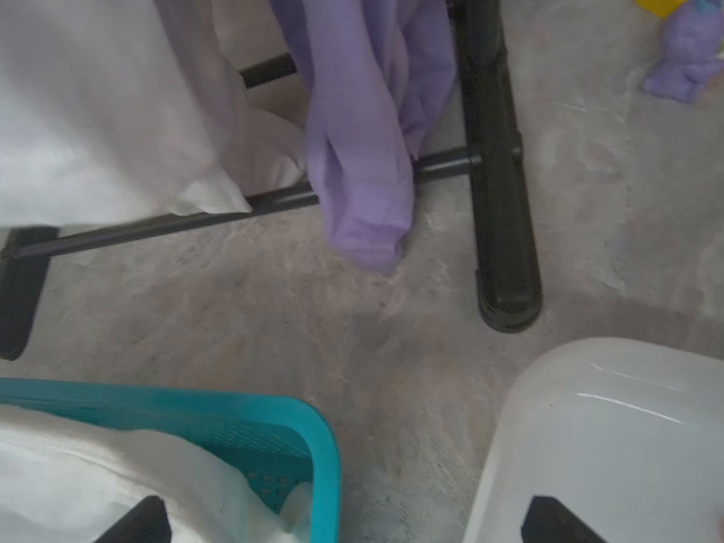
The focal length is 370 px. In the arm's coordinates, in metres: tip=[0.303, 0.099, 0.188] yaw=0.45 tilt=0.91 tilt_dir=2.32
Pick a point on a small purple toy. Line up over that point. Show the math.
Small purple toy: pixel (691, 48)
Where the gripper would land: (440, 483)
Error right in the picture ~ 0.180 m
Error up in the picture ~ 0.235 m
Picture right, in the arm's axes = (cos(yaw), sin(yaw)) = (cos(0.45), sin(0.45)) = (0.900, 0.435)
Picture up, in the arm's axes = (-sin(yaw), cos(yaw)) = (-0.435, 0.900)
Move = error right * picture right + error up * picture up = 0.180 * (0.900, 0.435) + 0.235 * (-0.435, 0.900) = (0.060, 0.290) m
Target = tip + move = (0.303, 0.099) + (0.060, 0.290) = (0.363, 0.389) m
Length of the move = sqrt(0.060**2 + 0.290**2) = 0.296 m
Lined up already (within 0.02 m)? 0.296 >= 0.02, so no
